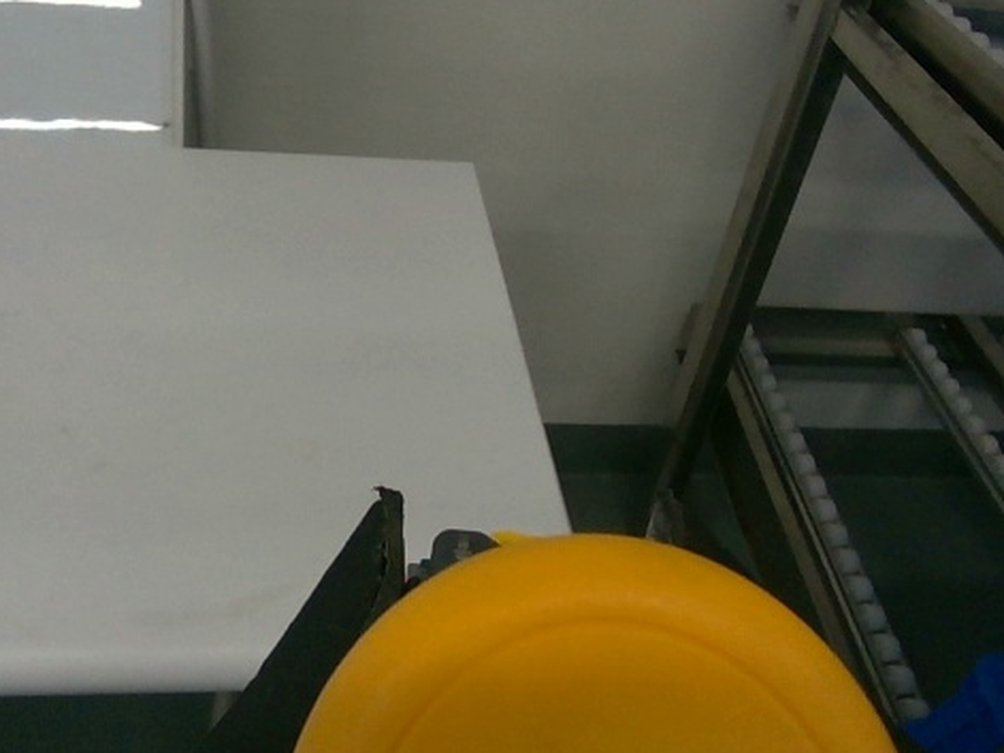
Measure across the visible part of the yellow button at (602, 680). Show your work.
Physical size ≈ 4.3 cm
Opposite edges: (331, 680), (853, 680)
Apparent size = 853 - 331 = 522 px
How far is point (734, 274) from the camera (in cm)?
106.4
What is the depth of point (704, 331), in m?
1.136
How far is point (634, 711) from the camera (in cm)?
6.0
